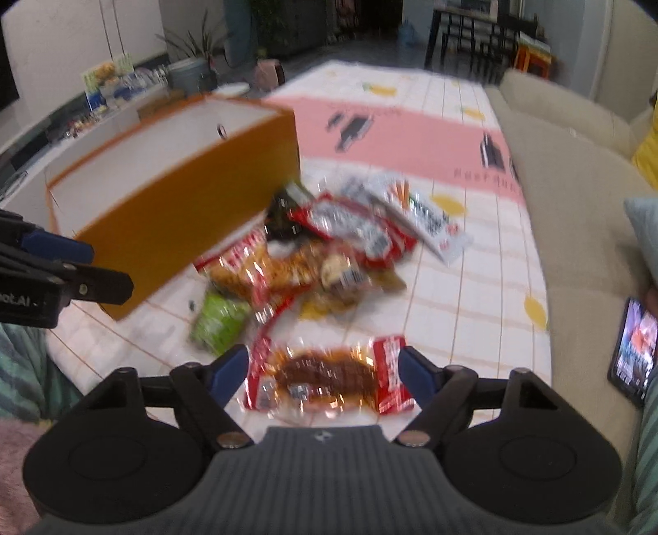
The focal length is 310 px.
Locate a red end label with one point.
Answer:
[392,374]

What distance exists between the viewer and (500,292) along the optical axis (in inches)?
12.65

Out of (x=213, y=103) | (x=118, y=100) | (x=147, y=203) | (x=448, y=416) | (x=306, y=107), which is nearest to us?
(x=448, y=416)

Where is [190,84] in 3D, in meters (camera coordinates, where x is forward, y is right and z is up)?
(1.428, -0.797, 1.150)

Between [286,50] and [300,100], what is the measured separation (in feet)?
8.499

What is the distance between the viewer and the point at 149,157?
17.39 inches

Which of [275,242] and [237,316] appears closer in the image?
[237,316]

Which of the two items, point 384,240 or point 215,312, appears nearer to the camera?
point 215,312

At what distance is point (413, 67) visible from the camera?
251.8cm

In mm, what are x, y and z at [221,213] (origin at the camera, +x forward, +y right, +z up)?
(376, -135, 84)

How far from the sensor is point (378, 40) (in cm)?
350.9

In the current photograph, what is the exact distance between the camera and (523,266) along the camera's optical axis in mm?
343

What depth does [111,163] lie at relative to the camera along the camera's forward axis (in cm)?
38.5

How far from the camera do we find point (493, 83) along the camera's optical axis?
7.666 feet

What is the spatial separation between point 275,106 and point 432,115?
44.7cm

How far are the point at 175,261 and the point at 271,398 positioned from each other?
21.3cm

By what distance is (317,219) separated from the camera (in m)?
0.315

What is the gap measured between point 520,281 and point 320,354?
0.266 metres
